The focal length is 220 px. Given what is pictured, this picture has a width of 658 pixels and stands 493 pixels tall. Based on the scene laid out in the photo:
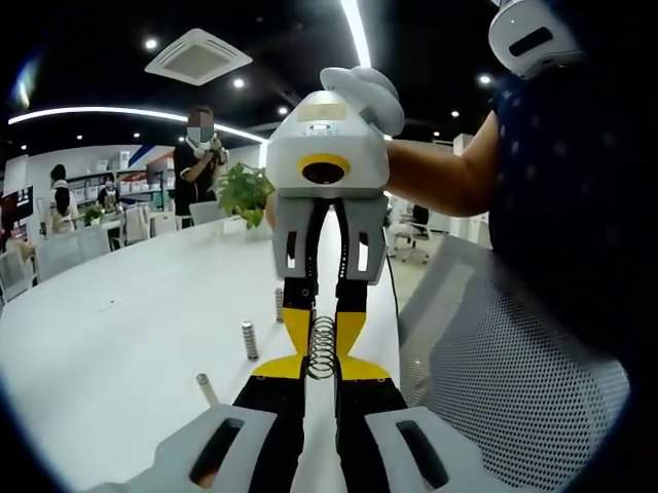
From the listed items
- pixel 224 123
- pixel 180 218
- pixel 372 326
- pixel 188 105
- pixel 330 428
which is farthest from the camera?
pixel 224 123

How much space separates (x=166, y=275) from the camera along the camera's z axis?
0.48 metres

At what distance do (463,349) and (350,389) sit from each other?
0.621ft

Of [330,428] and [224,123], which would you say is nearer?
[330,428]

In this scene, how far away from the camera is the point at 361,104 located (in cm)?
9.6

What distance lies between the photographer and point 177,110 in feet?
9.41

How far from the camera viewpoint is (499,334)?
147mm

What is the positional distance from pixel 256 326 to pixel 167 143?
17.002 ft

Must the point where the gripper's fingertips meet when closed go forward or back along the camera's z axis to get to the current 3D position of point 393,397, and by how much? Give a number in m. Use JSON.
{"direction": "back", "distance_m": 0.052}

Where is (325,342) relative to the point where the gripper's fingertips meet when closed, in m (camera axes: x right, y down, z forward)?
(-0.003, 0.007, 0.036)

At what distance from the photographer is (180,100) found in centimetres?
259.6

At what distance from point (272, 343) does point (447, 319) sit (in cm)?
24.4

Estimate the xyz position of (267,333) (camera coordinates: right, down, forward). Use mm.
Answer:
(-86, 119, 307)

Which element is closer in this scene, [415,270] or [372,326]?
[372,326]

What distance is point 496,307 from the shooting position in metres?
0.17

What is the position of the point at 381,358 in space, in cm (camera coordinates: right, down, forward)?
(7.6, 13.9, 26.0)

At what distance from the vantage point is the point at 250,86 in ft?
9.29

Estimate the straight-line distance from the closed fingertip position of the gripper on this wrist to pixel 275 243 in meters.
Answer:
0.09

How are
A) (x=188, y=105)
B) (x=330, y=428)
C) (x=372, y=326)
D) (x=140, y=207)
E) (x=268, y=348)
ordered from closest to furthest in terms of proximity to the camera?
(x=330, y=428) < (x=268, y=348) < (x=372, y=326) < (x=140, y=207) < (x=188, y=105)

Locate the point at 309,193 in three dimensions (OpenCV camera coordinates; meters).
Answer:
(-0.010, -0.042, 0.146)

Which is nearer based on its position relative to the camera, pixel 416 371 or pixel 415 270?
pixel 416 371

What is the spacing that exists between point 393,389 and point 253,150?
6.03 metres

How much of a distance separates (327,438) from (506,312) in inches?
8.28

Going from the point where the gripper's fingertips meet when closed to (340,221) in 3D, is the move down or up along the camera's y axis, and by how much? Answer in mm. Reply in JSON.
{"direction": "up", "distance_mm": 83}

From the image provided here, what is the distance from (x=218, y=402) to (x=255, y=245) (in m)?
0.67

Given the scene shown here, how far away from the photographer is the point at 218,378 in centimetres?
20.8

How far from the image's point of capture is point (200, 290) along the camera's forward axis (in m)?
0.42
